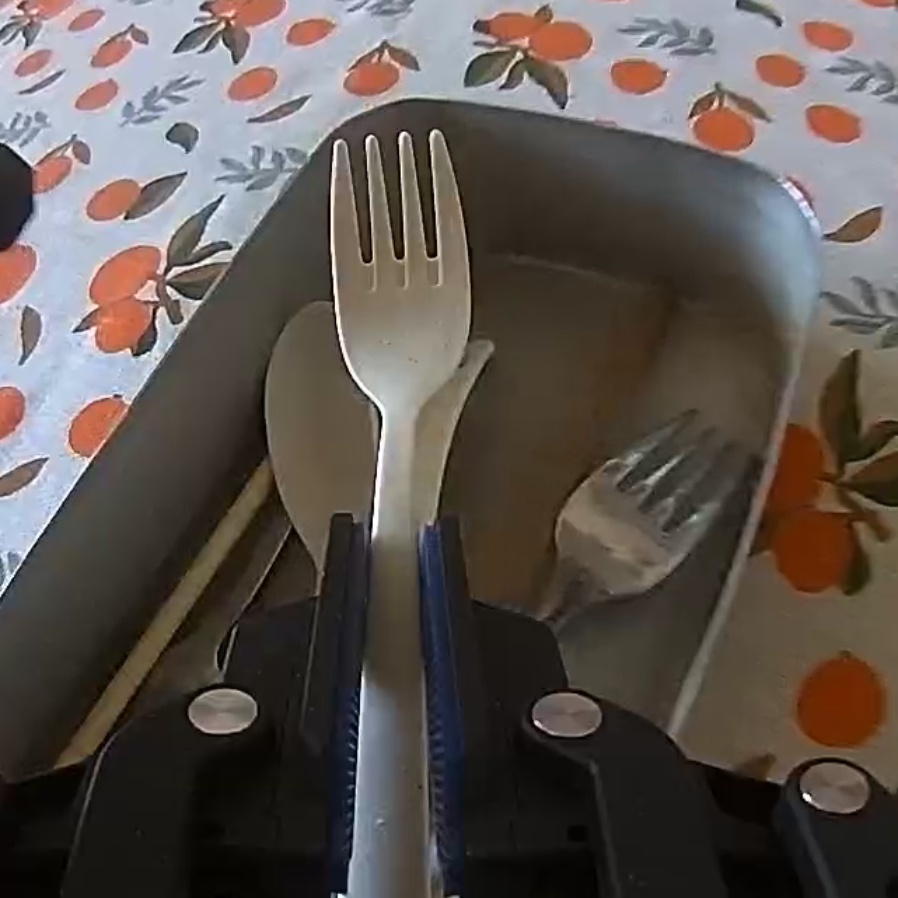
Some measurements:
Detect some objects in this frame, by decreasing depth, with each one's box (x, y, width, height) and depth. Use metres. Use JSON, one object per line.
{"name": "wooden chopstick", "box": [55, 460, 217, 306], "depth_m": 0.181}
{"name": "silver metal fork", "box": [541, 410, 211, 216], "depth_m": 0.175}

